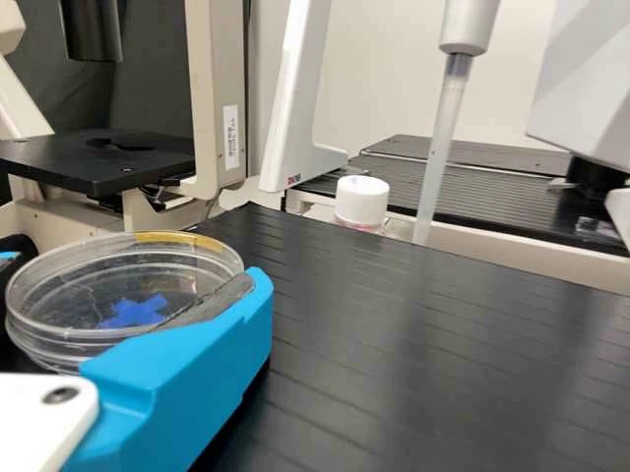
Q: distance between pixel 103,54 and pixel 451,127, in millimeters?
332 mm.
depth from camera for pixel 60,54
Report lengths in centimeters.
94.9 cm.
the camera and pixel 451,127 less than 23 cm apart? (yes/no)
No.
